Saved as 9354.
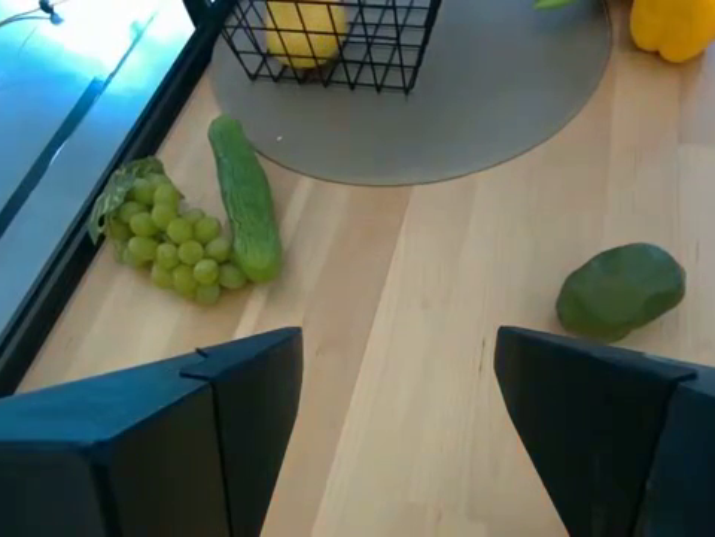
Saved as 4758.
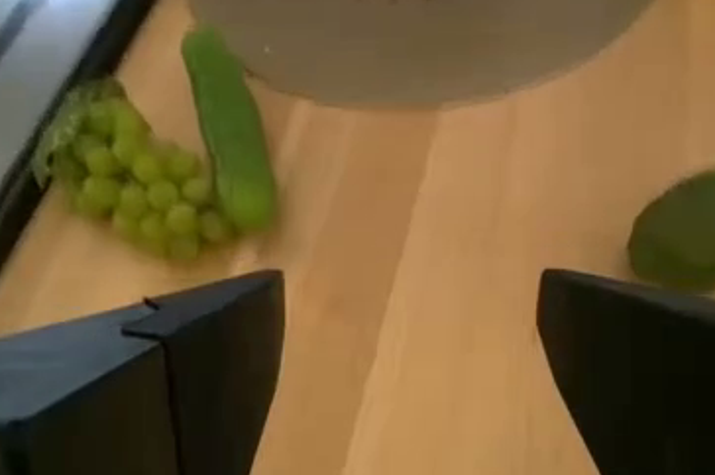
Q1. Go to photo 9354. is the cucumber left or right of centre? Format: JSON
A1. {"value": "left"}

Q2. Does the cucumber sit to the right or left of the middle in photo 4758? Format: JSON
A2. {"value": "left"}

